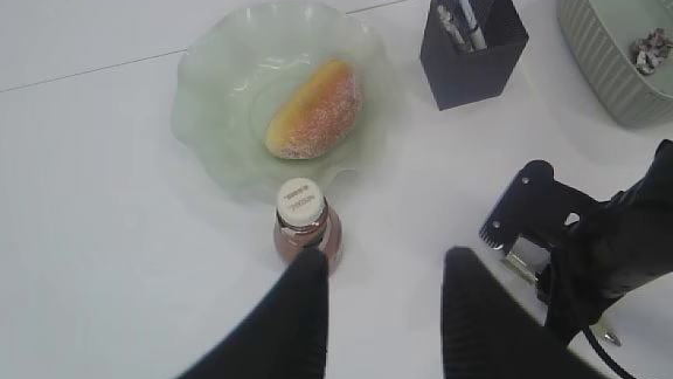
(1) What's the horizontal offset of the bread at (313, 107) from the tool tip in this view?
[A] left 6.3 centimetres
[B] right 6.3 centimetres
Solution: A
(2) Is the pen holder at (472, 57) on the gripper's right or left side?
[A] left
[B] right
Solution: B
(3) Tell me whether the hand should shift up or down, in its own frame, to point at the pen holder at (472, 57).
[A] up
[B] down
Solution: B
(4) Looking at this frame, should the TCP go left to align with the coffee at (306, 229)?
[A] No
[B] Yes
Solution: B
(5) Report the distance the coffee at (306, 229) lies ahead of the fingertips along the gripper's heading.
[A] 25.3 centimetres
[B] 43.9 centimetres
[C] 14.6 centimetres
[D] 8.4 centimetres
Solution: A
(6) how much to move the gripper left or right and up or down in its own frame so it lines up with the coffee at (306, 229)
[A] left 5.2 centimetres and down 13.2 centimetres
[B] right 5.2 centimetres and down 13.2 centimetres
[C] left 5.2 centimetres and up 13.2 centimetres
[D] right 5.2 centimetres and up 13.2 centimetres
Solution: A
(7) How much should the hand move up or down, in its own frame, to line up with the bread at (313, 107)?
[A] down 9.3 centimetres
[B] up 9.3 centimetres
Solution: A
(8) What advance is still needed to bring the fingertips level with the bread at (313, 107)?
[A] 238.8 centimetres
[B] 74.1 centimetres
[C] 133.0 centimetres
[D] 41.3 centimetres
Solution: D
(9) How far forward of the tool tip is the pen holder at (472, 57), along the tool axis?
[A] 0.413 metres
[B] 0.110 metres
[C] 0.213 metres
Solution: A
